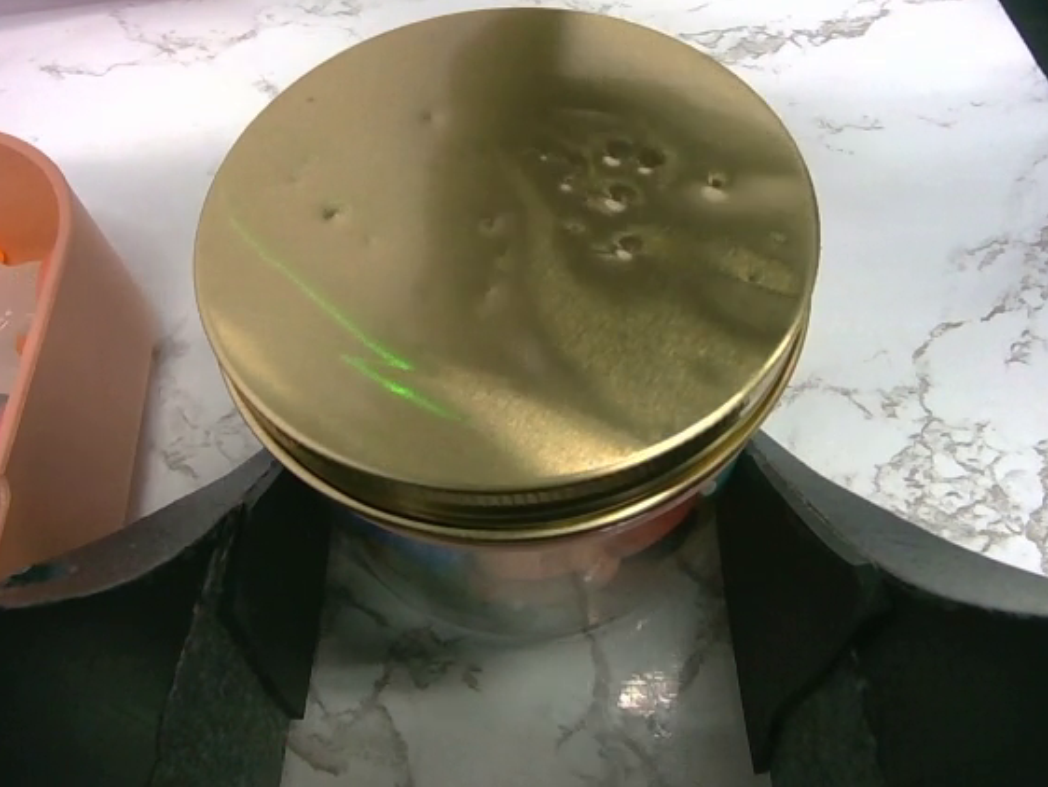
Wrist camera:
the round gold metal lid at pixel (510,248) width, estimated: 7.9 cm
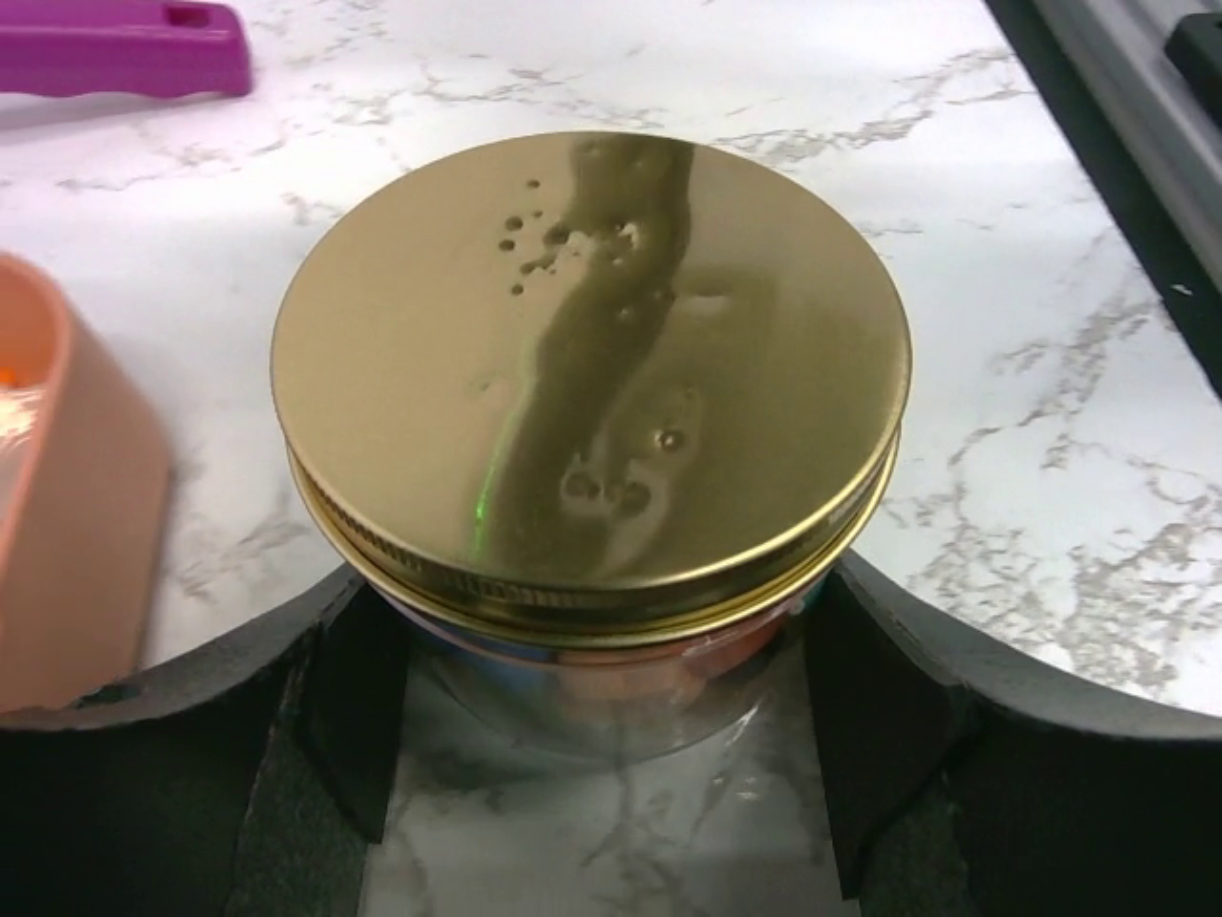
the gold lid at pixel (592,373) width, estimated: 7.7 cm
